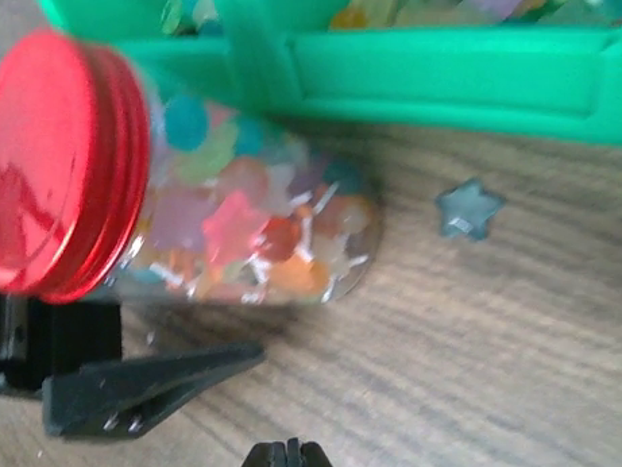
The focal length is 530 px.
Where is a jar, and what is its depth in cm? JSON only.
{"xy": [115, 192], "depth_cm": 11.4}
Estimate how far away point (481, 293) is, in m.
0.18
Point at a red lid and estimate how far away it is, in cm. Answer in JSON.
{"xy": [58, 161], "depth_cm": 11.4}
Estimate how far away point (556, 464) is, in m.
0.16
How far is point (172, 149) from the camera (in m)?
0.12
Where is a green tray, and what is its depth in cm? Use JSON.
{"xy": [590, 84], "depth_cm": 12.6}
